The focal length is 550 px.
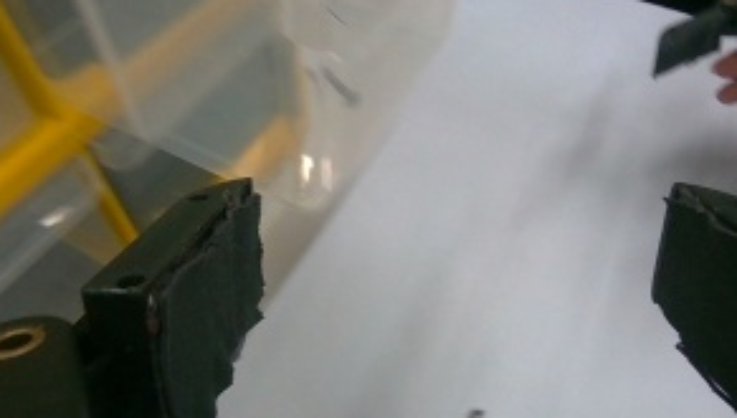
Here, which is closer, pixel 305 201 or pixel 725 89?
pixel 305 201

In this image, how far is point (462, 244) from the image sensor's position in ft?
1.002

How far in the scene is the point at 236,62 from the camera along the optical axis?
13.2cm

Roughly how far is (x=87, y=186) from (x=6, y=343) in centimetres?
15.5

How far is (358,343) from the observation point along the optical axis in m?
0.270

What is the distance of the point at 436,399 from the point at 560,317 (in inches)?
3.08

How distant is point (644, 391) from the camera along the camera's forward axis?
10.03 inches

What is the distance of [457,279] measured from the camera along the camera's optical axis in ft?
0.956

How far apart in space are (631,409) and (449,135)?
190mm

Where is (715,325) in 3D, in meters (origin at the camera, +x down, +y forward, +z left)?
(0.018, 0.081, -0.054)

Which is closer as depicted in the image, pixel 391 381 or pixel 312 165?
pixel 312 165

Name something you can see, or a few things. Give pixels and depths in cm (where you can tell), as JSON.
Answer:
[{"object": "clear drawer", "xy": [289, 54]}, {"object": "small screw", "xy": [338, 84], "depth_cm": 14.2}]

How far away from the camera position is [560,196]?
1.067 ft

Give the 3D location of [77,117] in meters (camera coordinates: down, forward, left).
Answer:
(-0.032, 0.198, 0.102)

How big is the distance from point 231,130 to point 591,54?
1.119 ft

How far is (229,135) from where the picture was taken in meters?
0.159

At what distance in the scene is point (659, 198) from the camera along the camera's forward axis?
0.324 m

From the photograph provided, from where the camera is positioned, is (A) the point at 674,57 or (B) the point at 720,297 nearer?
(B) the point at 720,297
